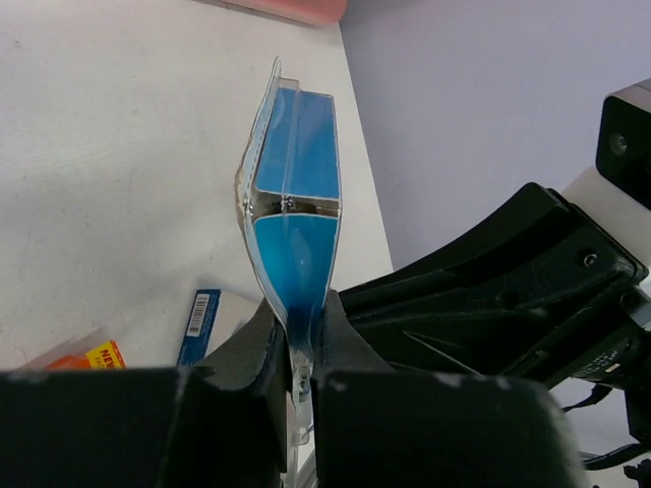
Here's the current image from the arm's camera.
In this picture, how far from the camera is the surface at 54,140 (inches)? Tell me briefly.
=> The camera sees the surface at 54,140 at a depth of 10.8 inches.
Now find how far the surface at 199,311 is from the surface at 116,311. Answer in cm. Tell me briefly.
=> distance from the surface at 116,311 to the surface at 199,311 is roughly 7.0 centimetres
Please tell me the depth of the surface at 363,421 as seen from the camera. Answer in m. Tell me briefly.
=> The range from the camera to the surface at 363,421 is 0.031 metres.
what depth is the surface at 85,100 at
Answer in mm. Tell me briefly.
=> From where the picture was taken, the surface at 85,100 is about 295 millimetres away.
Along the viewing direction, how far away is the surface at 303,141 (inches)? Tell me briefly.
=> From the lens, the surface at 303,141 is about 4.7 inches away.
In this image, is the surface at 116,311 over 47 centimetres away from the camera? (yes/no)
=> no
